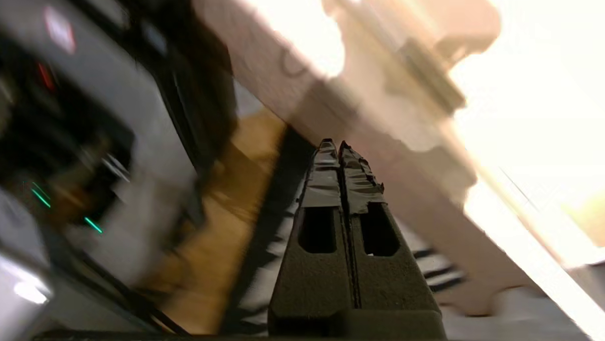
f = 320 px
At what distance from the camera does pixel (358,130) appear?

Around 63.3 cm.

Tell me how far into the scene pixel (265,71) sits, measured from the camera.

Around 61.2 cm.

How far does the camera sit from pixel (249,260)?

Around 95.0 cm.

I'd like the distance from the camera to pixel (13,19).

Around 37.2 cm.

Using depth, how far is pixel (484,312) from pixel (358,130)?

Around 64.3 cm.

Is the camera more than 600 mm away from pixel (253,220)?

Yep.

